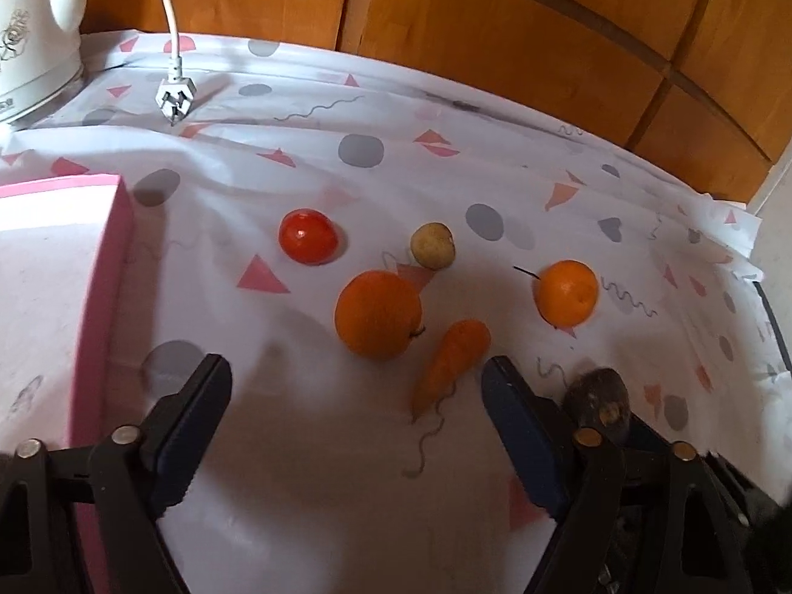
Turn this picture upside down. Is the small dull tan fruit @ (431, 244) then on the right or left of the smooth red tomato @ (306, 233)? Left.
To find the tapered carrot in the image after spotting the smooth red tomato @ (306, 233), should I look left or right? Right.
